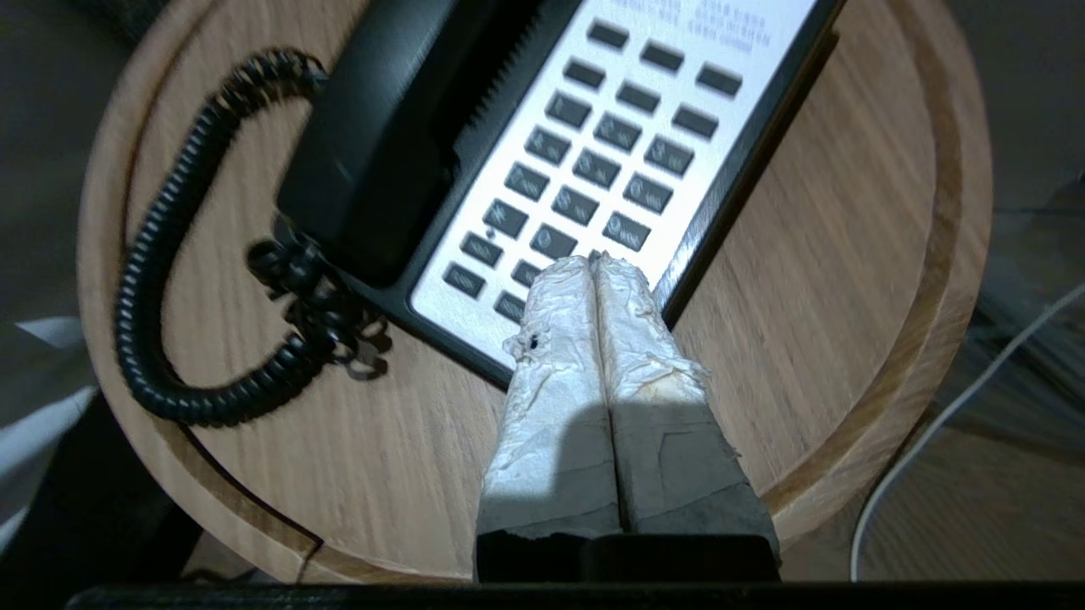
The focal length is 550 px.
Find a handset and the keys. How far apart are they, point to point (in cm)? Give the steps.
Handset: at (399, 126), depth ≈ 17.4 cm
Keys: at (594, 161), depth ≈ 19.1 cm
Difference across the image ≈ 6.4 cm
Depth difference = 19.1 − 17.4 = 1.7 cm
Distance = √(difference across the image² + depth difference²) = √(6.4² + 1.7²) = 6.6 cm
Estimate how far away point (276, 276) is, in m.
0.194
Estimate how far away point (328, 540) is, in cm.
20.5
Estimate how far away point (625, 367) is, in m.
0.089
